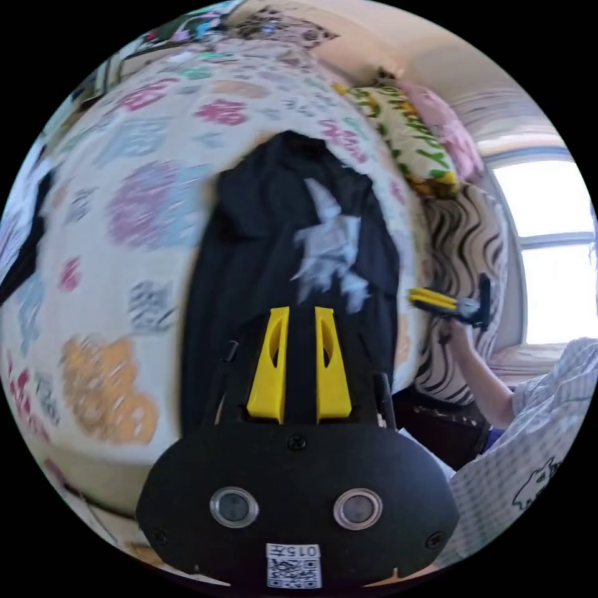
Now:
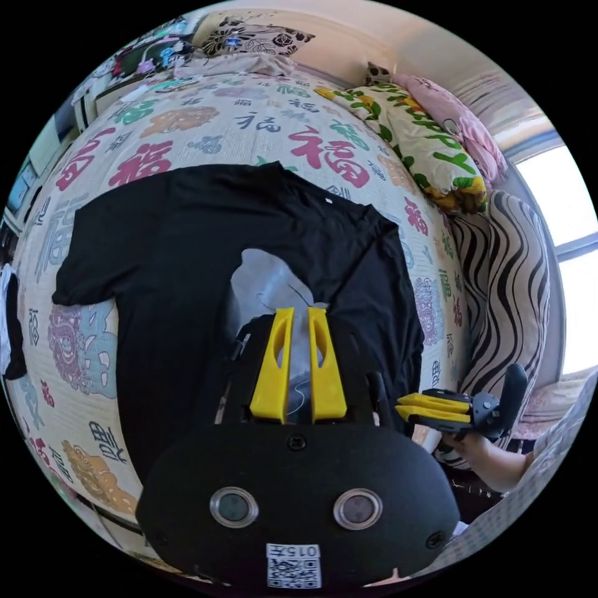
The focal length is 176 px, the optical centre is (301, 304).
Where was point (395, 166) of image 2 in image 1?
[386, 154]
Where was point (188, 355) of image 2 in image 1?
[274, 223]
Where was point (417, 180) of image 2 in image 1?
[401, 167]
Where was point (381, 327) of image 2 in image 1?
[375, 246]
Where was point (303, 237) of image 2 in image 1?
[332, 183]
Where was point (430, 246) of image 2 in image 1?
[405, 214]
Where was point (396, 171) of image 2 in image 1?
[386, 159]
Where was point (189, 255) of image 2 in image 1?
[273, 173]
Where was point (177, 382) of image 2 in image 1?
[265, 238]
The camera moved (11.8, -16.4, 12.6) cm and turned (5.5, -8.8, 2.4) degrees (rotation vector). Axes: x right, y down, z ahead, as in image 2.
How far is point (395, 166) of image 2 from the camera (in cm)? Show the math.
Match in image 1: (386, 154)
Lens distortion: too large to triangulate
Depth by eye ≈ 47.7 cm
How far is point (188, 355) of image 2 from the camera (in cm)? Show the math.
Match in image 1: (274, 223)
Lens distortion: too large to triangulate
Depth by eye ≈ 16.5 cm
